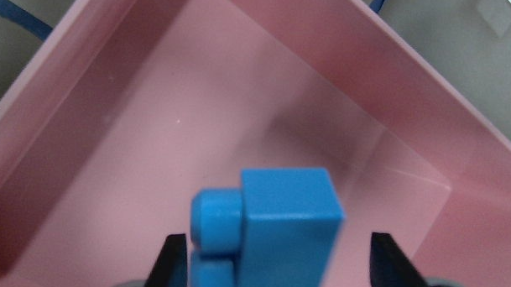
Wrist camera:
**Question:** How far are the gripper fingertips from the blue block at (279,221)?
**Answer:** ~1.7 cm

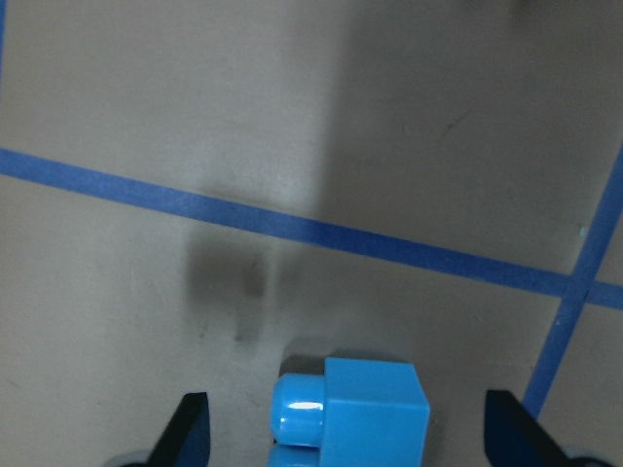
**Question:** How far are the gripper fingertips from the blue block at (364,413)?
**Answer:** ~1.0 cm

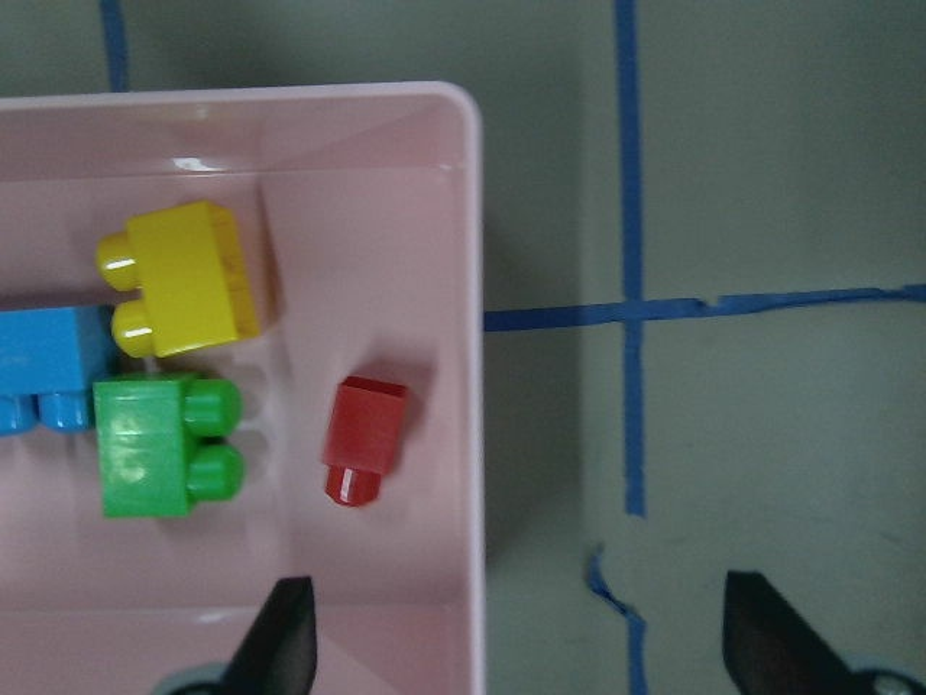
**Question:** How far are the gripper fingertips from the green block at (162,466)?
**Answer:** ~20.7 cm

